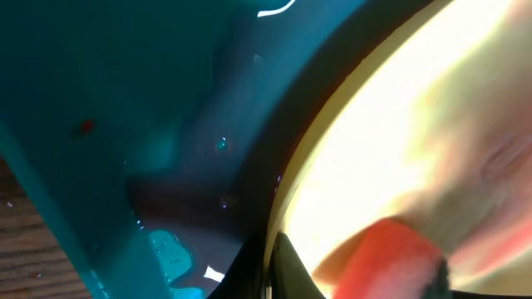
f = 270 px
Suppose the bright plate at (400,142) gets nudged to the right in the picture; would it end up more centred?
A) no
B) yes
A) no
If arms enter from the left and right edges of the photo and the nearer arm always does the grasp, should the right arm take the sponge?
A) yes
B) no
A) yes
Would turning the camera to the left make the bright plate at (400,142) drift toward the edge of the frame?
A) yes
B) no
A) yes
